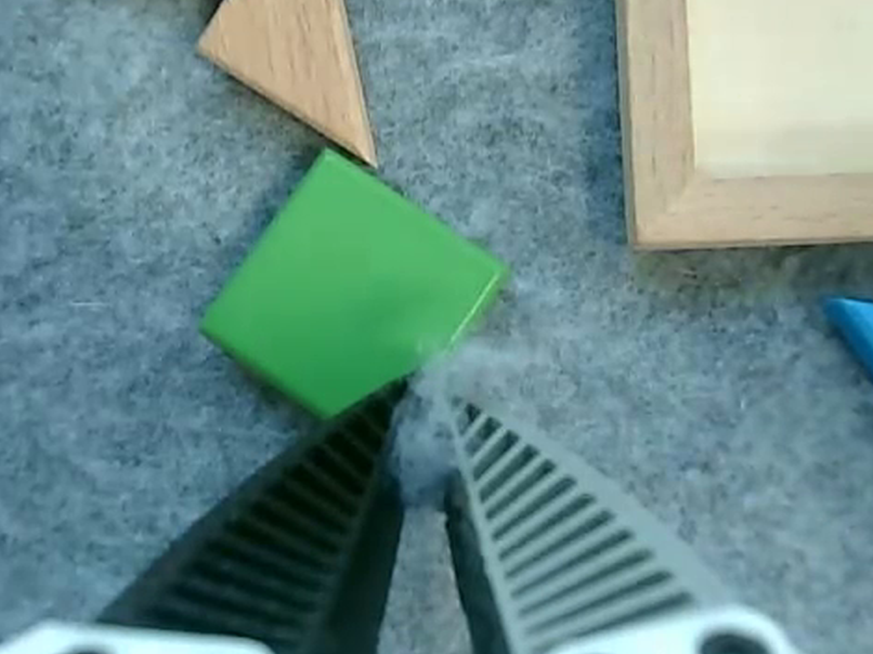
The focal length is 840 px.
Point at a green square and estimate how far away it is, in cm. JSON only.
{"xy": [351, 285], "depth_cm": 12.9}
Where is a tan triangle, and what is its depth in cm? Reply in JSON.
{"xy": [296, 21], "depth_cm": 13.4}
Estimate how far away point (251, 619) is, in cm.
8.2
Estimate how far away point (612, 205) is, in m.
0.138
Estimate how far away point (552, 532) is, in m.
0.090
